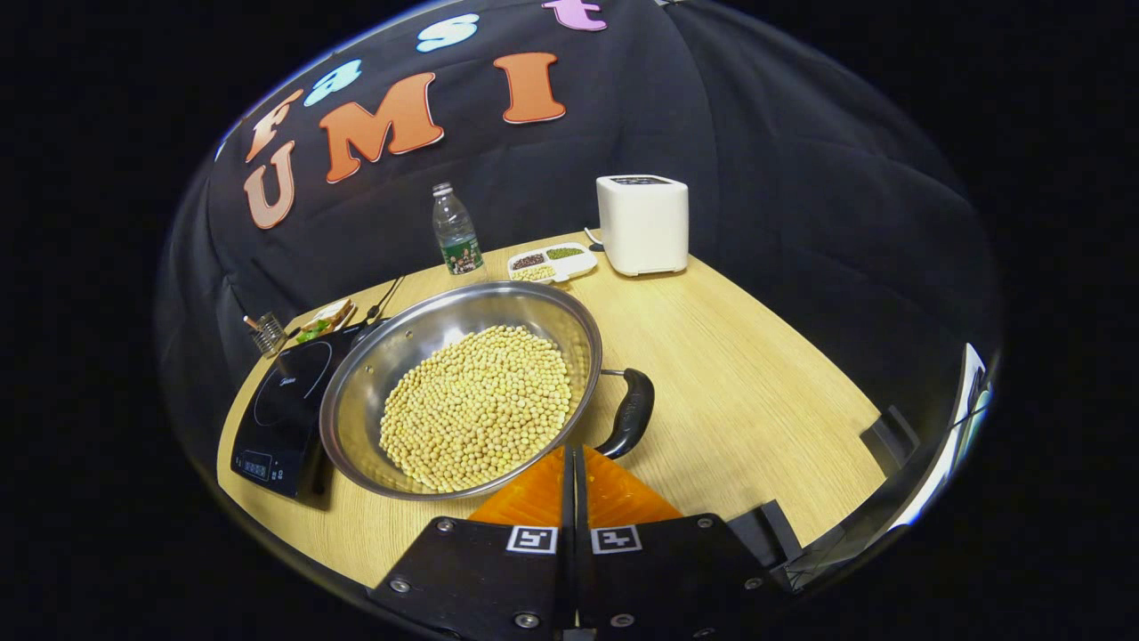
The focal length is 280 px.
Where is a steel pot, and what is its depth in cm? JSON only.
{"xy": [355, 409], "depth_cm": 22.9}
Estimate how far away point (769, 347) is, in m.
0.27
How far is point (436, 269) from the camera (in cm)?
67.1
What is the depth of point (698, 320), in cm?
33.7
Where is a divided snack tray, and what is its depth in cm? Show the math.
Position in the image: (552, 263)
Edges: (508, 273), (594, 256)
Size in pixels = sqrt((594 - 508)**2 + (273 - 256)**2) = 88 px
True size ~ 16.6 cm
Distance from the camera = focal length * true size / size in pixels = 280 * 16.6 / 88 = 52.8 cm
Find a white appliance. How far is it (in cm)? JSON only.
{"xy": [642, 223], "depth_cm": 38.2}
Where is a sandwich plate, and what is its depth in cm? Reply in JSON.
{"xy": [327, 319], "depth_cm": 43.8}
